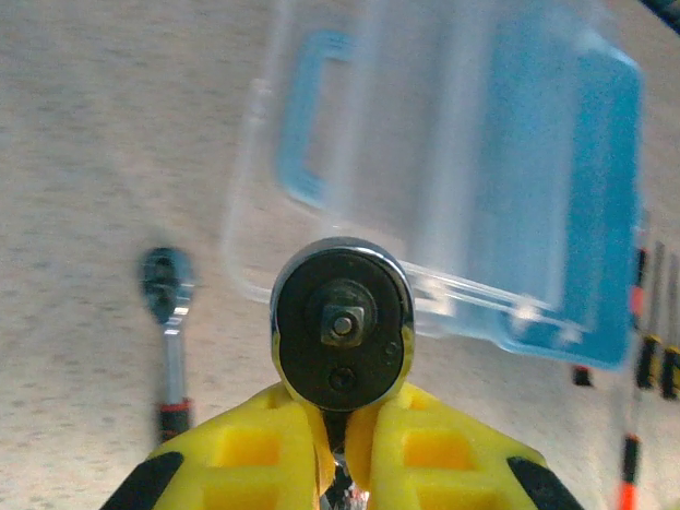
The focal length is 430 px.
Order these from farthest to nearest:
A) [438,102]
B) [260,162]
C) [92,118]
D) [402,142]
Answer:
[438,102]
[402,142]
[260,162]
[92,118]

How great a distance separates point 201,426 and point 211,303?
0.19 meters

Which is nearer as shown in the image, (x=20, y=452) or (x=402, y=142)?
(x=20, y=452)

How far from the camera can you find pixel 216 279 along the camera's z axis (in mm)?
254

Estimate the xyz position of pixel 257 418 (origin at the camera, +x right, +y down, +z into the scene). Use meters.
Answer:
(-0.014, 0.028, 0.073)

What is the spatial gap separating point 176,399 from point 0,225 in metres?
0.12

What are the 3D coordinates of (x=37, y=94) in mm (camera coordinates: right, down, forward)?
(-157, -83, 217)

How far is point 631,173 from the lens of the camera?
1.184 ft

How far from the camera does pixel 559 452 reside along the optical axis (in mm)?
388

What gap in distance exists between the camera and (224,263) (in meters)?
0.26

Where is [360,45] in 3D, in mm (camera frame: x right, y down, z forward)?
(16, -157, 316)

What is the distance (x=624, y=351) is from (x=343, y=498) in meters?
0.33

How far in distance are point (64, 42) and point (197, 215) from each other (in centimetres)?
11.4

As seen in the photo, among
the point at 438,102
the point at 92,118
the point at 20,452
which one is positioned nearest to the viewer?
the point at 20,452

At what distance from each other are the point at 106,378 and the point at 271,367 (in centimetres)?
9.1

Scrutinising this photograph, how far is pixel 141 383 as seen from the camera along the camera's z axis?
23.0 cm

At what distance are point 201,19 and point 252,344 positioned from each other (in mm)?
204

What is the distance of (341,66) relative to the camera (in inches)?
12.08

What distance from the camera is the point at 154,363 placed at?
23.4 cm

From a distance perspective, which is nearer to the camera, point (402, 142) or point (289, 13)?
point (289, 13)

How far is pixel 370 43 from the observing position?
321mm

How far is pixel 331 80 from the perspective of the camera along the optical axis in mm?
302

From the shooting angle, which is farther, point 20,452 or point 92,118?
point 92,118
